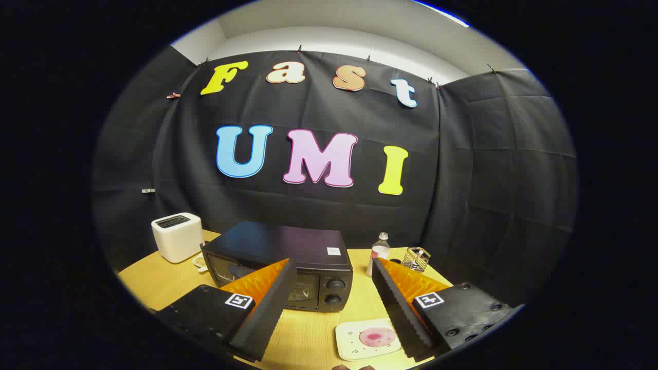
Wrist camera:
far object pixel column 254, row 293 vs pixel column 361, row 256: Pixel column 361, row 256.
depth of pixel column 253, row 289: 8.2 cm.
dist pixel column 275, row 266 to pixel column 253, row 289: 4.1 cm.
Euclidean distance pixel column 254, row 293 to pixel column 458, row 174: 118.3 cm.
